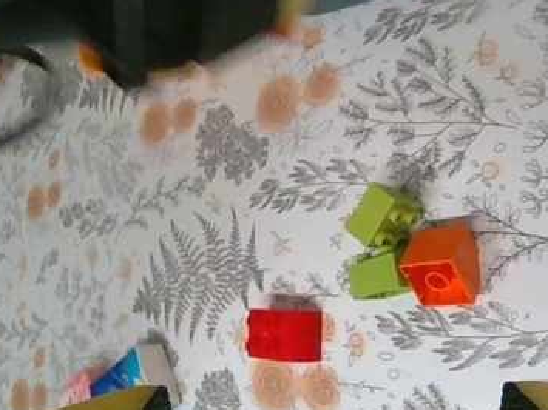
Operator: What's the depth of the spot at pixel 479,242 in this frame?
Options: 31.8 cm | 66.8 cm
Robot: 31.8 cm
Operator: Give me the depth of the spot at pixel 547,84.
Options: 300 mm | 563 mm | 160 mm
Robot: 300 mm
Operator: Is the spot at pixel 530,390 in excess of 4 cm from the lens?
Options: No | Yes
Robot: Yes
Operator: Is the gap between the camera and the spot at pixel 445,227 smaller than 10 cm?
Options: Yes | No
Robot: No
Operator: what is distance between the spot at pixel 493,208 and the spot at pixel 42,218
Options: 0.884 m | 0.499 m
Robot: 0.499 m
